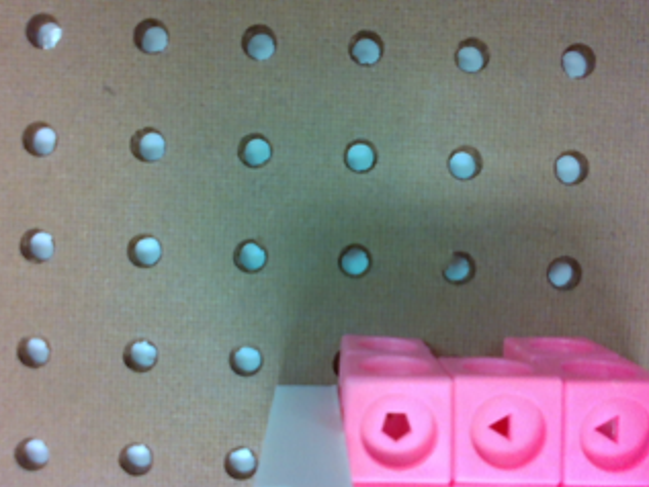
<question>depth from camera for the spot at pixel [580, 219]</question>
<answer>Roughly 15.0 cm</answer>
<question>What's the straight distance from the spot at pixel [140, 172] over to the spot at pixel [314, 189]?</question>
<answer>Roughly 4.1 cm</answer>
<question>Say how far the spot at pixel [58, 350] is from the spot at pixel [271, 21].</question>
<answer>Roughly 9.2 cm</answer>
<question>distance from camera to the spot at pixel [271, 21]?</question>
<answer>Roughly 14.7 cm</answer>
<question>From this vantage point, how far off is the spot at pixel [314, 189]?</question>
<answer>Roughly 14.8 cm</answer>
